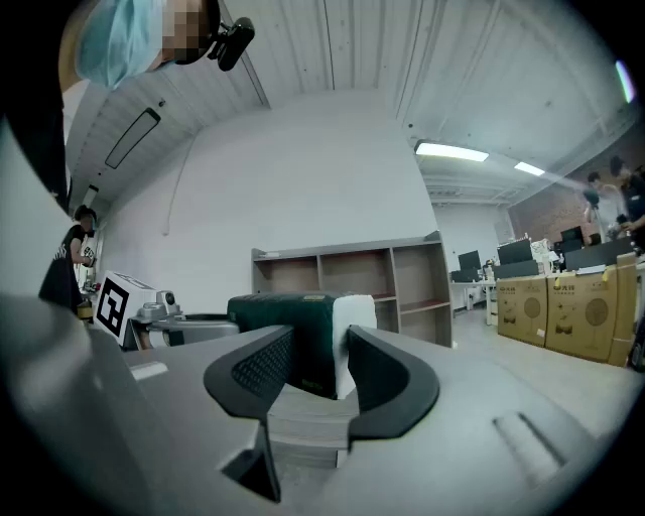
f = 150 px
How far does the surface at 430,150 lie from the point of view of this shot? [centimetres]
135.4 centimetres
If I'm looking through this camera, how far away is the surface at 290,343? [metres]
0.102 metres
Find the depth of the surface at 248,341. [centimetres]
7.6 centimetres
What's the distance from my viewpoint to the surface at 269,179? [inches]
34.7 inches
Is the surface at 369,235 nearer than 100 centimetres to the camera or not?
yes
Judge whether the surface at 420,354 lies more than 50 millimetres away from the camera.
yes
